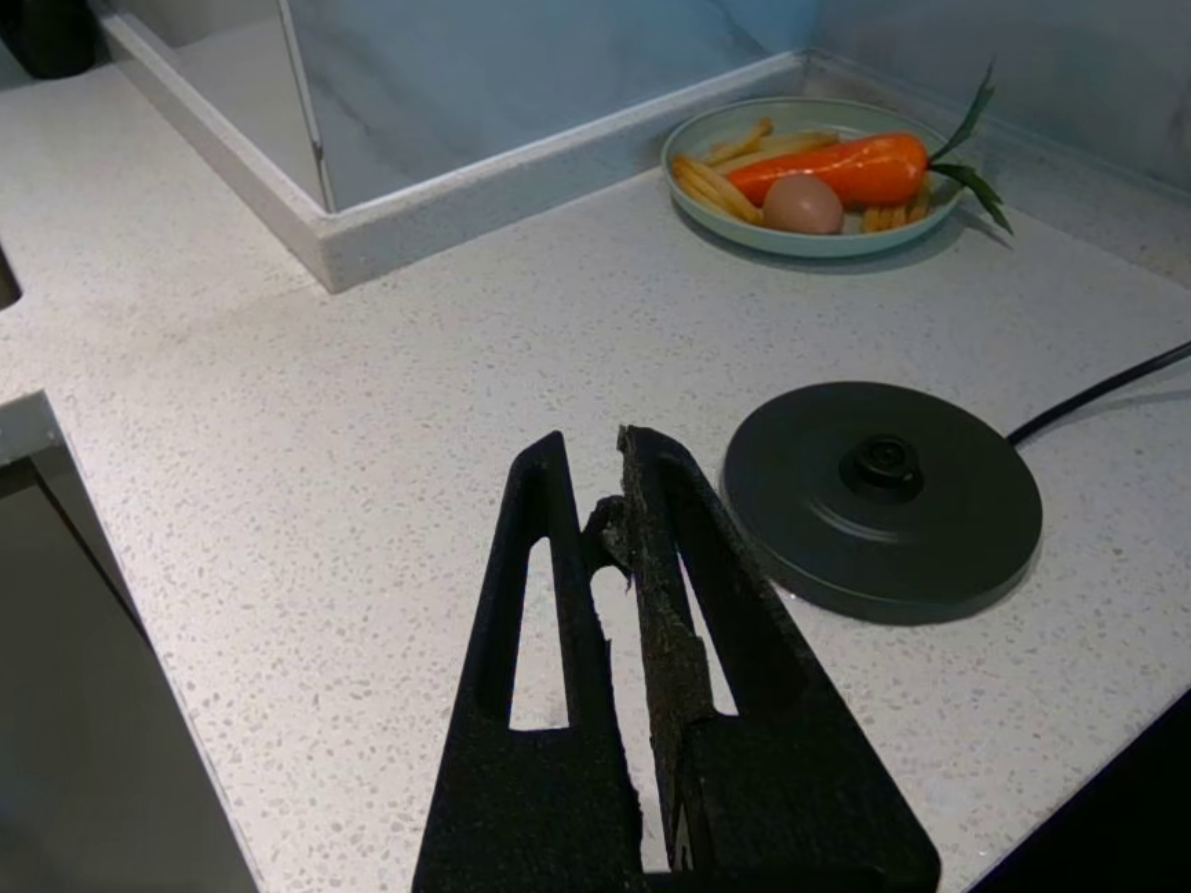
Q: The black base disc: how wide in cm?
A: Best guess: 13.3cm.
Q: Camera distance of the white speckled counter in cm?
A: It's about 45.3cm away.
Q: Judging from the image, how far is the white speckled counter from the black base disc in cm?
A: approx 27.5cm
